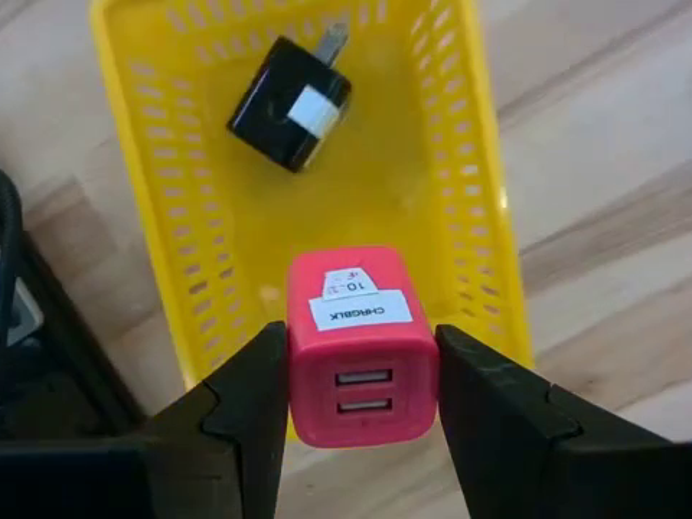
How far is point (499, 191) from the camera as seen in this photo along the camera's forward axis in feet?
0.56

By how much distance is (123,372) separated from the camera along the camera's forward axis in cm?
24.3

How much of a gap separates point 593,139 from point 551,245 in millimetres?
59

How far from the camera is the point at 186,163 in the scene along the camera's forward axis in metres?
0.21

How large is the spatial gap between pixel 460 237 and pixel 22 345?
8.16 inches

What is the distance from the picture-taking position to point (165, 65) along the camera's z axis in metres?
0.20

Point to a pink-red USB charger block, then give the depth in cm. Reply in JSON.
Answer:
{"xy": [359, 346], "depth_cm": 9.2}

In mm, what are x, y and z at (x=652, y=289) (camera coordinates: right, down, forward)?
(159, 15, 249)

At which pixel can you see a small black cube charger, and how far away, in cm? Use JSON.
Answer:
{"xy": [289, 104], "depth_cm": 21.0}

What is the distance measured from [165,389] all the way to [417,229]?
6.25 inches

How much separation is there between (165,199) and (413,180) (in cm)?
12.0

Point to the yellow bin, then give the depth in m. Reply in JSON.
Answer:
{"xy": [179, 216], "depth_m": 0.189}

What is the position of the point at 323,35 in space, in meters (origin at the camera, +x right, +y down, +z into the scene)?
(-0.011, -0.112, 0.234)

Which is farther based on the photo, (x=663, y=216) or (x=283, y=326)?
(x=663, y=216)

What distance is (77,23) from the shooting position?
23.8 cm

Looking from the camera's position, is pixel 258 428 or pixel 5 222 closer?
pixel 258 428

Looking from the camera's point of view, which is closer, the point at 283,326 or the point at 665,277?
the point at 283,326

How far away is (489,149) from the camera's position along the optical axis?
0.17 m

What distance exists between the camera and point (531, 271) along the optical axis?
0.815 feet

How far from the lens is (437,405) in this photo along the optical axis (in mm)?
99
